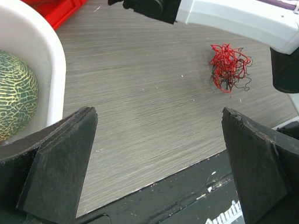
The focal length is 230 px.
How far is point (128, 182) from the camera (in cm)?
38.1
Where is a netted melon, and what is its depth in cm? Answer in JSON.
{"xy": [3, 96], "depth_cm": 24.0}
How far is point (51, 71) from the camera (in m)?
0.256
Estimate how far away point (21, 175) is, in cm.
7.0
